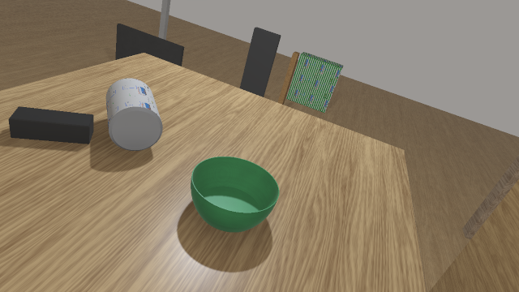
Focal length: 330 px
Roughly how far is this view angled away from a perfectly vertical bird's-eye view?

roughly 61°

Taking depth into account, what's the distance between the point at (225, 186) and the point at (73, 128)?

roughly 8.9 inches

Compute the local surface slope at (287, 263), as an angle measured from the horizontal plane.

roughly 0°

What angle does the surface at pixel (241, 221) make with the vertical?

roughly 9°

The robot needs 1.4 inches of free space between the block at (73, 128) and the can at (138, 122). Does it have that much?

no

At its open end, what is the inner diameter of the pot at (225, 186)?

roughly 4.4 inches

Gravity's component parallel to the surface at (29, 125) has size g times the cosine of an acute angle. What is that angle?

roughly 1°

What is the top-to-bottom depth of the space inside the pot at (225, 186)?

roughly 1.7 inches

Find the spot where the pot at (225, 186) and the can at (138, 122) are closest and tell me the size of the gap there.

roughly 3.8 inches

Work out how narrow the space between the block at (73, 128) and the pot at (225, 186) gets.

roughly 6.8 inches

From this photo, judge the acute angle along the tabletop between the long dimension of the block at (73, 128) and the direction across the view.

roughly 14°

